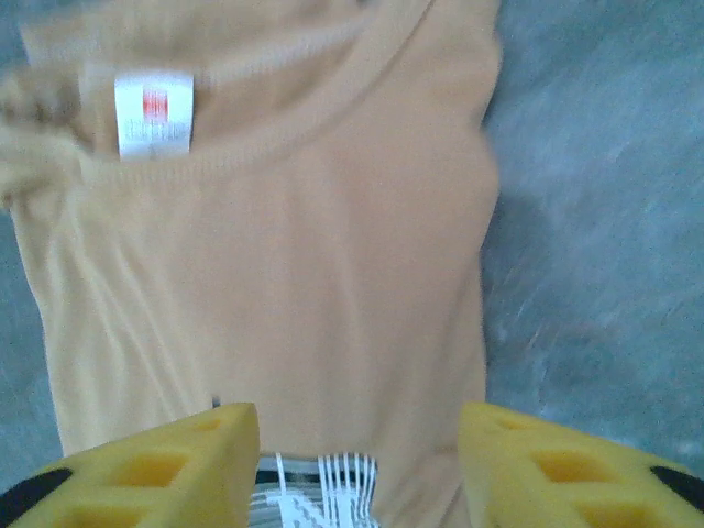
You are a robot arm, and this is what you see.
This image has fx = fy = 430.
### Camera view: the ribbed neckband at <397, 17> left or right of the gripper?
Right for the ribbed neckband at <397, 17>.

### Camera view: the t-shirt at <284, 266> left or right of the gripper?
Left for the t-shirt at <284, 266>.

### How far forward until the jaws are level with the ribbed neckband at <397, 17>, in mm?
It's 110 millimetres.

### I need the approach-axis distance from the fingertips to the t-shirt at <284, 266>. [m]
About 0.086 metres.

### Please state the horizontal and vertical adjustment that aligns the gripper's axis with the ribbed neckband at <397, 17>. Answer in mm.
It's 14 millimetres to the right and 84 millimetres up.

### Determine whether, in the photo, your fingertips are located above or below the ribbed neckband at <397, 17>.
The fingertips appear below the ribbed neckband at <397, 17> in the photo.

